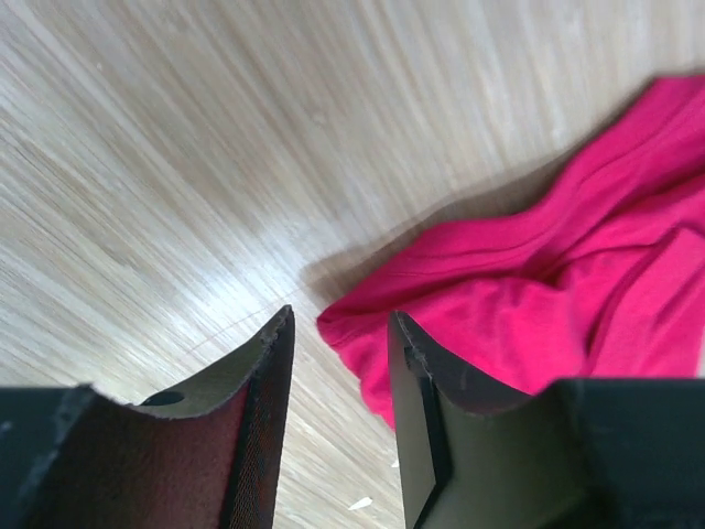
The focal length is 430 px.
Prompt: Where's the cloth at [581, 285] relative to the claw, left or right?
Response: right

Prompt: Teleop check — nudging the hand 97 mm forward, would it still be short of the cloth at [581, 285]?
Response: no

